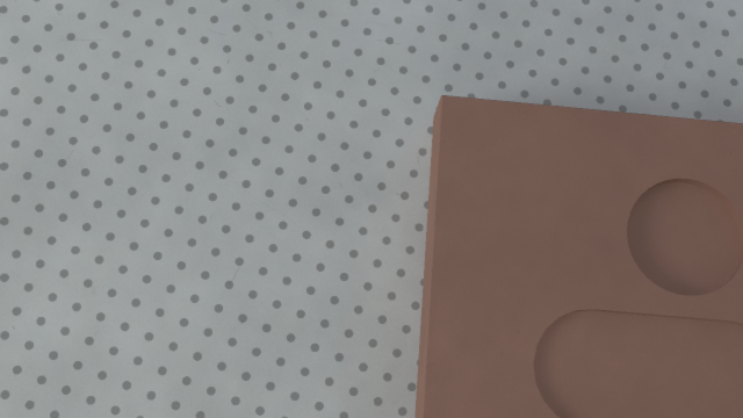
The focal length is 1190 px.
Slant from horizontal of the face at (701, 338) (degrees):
0°
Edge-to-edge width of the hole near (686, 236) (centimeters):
5.3 centimetres
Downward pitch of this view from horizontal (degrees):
74°
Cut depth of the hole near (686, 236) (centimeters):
0.6 centimetres
